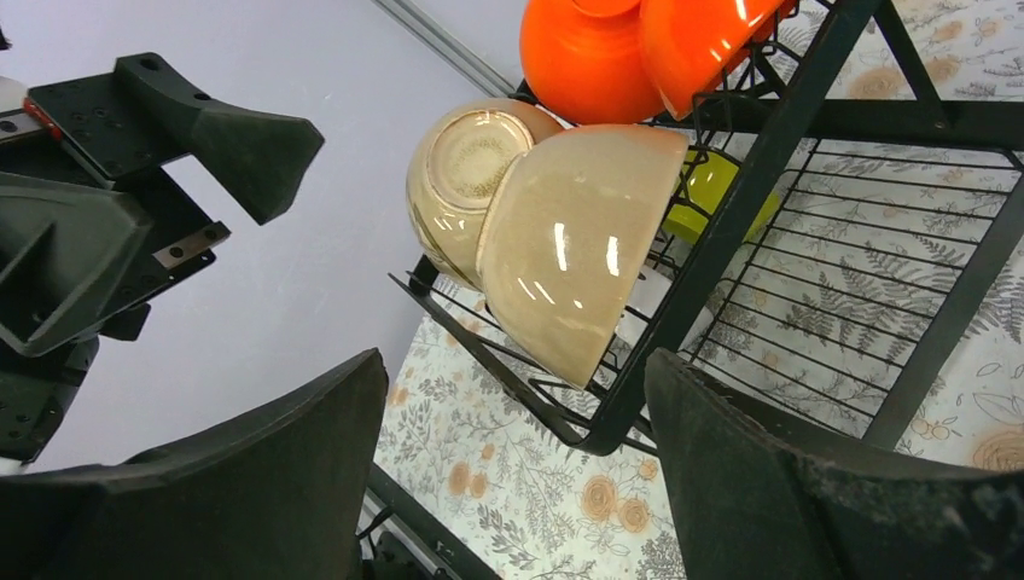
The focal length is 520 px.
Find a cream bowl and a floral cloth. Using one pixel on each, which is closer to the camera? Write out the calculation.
Cream bowl: pixel (581, 199), depth ≈ 18.1 cm
Floral cloth: pixel (556, 510), depth ≈ 50.0 cm
Comparison: 18.1 < 50.0
Answer: cream bowl
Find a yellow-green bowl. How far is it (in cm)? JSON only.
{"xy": [709, 186], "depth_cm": 39.5}
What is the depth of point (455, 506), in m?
0.610
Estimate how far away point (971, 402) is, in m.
0.307
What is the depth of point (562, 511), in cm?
49.4
